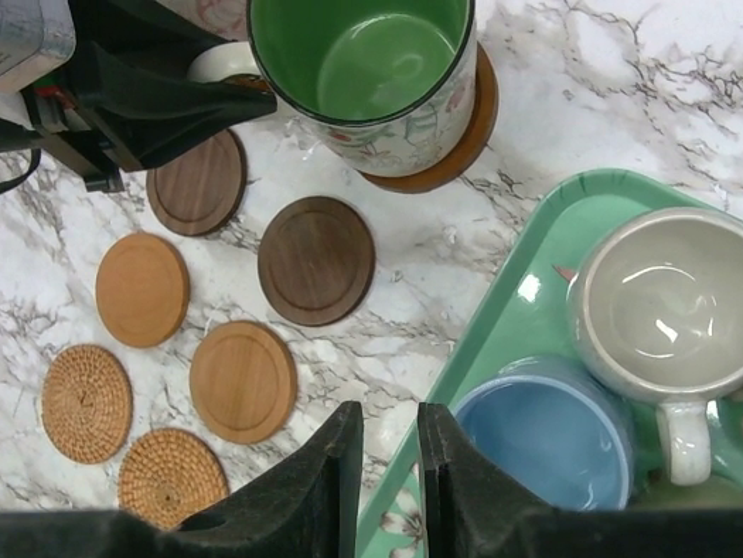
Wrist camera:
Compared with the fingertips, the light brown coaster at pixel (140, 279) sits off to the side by 8 in left.
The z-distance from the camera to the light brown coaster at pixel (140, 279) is 17 in.
